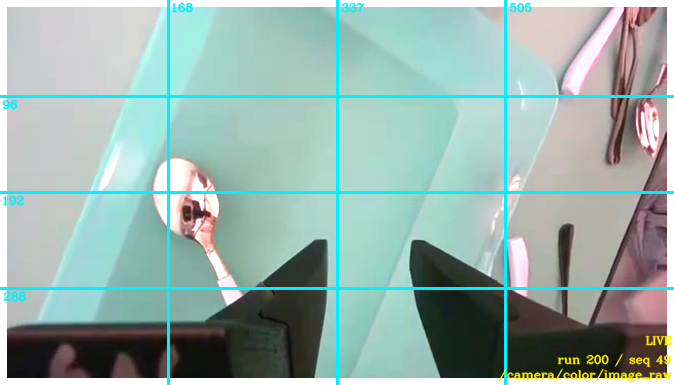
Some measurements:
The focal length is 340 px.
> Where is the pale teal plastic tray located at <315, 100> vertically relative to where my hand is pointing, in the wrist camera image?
up 41 millimeters
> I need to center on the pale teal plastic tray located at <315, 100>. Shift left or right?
left
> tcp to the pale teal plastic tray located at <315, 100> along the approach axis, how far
108 millimeters
